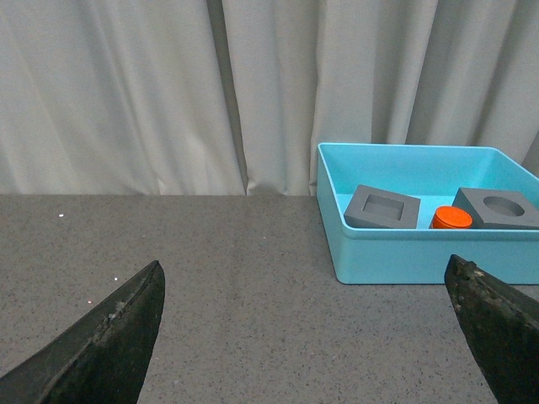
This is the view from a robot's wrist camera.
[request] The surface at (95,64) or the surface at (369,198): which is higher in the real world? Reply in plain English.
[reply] It's the surface at (95,64).
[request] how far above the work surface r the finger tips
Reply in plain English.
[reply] The tips are 263 mm up.
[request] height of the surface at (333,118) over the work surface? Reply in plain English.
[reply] Its height is 152 mm.
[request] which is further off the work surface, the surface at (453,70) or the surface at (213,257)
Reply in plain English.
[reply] It's the surface at (453,70).
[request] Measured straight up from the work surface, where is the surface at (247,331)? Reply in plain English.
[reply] It's 0 mm up.
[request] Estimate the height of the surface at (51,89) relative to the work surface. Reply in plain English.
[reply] Its height is 194 mm.
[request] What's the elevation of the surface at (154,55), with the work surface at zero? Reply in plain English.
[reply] It's 242 mm up.
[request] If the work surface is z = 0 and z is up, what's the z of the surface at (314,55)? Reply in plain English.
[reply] It's 245 mm up.
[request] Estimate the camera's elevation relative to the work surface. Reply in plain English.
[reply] The camera is at 334 mm.
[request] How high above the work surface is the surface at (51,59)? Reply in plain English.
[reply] It's 236 mm up.
